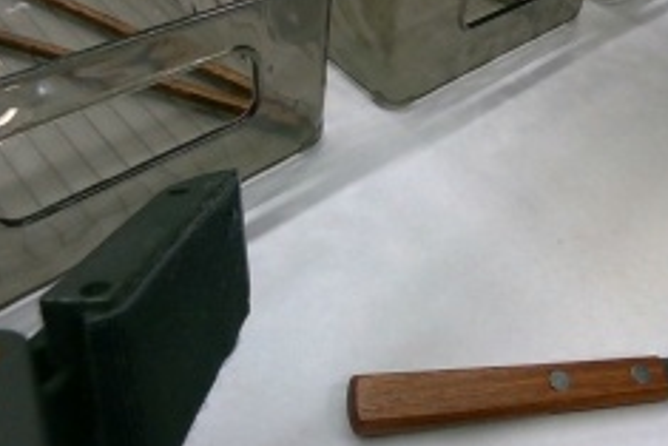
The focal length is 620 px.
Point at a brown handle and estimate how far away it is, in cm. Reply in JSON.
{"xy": [399, 401], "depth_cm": 17.1}
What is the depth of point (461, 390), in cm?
17.6
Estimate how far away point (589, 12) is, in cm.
36.3
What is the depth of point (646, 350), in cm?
20.5
